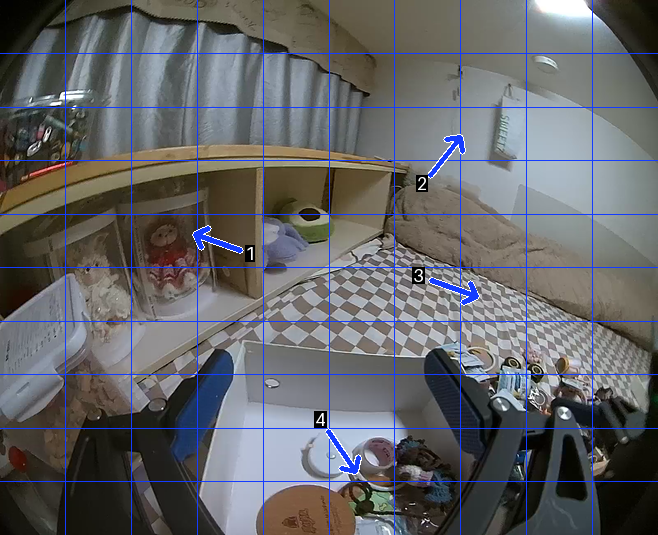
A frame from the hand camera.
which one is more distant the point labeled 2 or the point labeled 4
The point labeled 2.
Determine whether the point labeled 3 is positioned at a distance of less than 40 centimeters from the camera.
Nope.
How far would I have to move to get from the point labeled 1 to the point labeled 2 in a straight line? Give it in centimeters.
121.6 centimeters.
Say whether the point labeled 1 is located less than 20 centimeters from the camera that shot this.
Nope.
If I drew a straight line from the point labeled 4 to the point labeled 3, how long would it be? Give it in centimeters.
66.9 centimeters.
